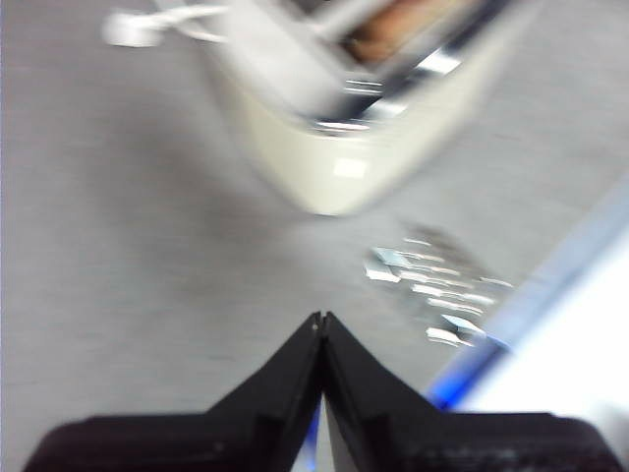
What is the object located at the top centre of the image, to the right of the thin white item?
A blurred, cream-coloured, rounded-corner object
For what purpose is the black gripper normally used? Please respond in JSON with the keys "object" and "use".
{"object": "black gripper", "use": "grasping and holding objects"}
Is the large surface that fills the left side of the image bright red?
No, the surface on the left side of the image is grey.
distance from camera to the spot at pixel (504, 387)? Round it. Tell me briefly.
42cm, roughly.
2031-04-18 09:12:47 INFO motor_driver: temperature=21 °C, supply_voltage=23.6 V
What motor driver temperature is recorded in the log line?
The recorded motor driver temperature is 21 °C.
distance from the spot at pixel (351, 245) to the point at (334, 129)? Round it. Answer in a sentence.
They're about 18cm apart.
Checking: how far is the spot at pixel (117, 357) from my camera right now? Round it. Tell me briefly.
Maybe 42cm.
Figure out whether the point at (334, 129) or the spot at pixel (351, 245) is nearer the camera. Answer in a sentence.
The point at (334, 129) is the nearer one.
